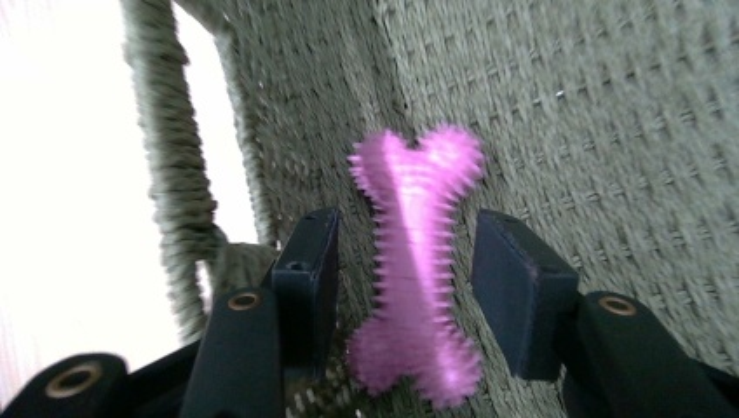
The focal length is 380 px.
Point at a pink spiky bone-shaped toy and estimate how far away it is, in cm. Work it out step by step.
Pixel: (408, 342)
Edges: (414, 376), (416, 150)
Size in the image = √((416 - 414)² + (376 - 150)²) = 226 px
True size ≈ 9.5 cm
Distance = focal length · true size / size in the image = 380 · 9.5 / 226 = 16.0 cm
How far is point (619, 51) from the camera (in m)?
0.175
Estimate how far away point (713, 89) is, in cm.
16.5
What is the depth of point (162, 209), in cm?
8.6
